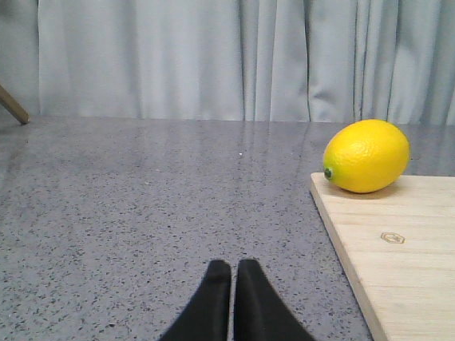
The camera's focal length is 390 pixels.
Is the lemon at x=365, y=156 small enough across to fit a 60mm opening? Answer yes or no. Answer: No
